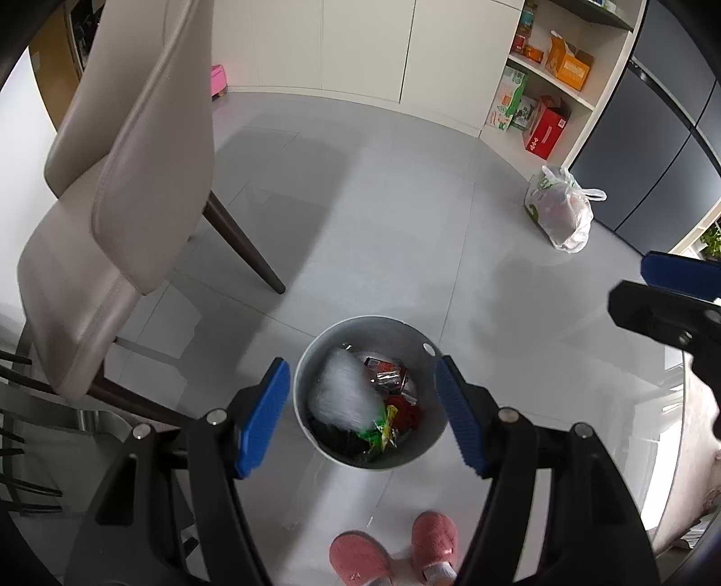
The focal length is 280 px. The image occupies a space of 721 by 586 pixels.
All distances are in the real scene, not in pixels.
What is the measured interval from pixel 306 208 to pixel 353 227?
6.78 inches

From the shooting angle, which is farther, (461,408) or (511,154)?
(511,154)

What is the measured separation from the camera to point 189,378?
578mm

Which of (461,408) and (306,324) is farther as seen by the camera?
(306,324)

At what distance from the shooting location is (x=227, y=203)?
843 millimetres

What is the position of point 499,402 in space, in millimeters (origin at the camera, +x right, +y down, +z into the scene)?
(349, 279, 602)

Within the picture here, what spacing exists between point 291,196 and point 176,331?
1.831 feet

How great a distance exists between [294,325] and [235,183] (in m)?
0.61

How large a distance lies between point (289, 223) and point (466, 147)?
88.0 cm

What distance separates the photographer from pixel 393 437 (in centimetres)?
49.5

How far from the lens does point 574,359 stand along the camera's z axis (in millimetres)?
657

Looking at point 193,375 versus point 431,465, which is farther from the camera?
point 193,375

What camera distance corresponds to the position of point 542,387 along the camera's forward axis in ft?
2.03

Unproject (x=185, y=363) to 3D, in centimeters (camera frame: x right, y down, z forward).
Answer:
(-45.3, 18.3, 59.3)

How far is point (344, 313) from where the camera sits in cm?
68.8

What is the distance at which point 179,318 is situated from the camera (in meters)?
0.65

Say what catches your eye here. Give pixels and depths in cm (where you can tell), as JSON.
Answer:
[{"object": "floor", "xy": [383, 226], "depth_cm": 82.3}, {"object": "shelf", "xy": [565, 89]}, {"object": "beige chair", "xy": [113, 189]}, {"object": "tied white plastic bag", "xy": [563, 212], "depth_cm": 75.9}, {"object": "round grey bin", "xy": [408, 331], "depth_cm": 40.0}]

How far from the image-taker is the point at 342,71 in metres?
1.08
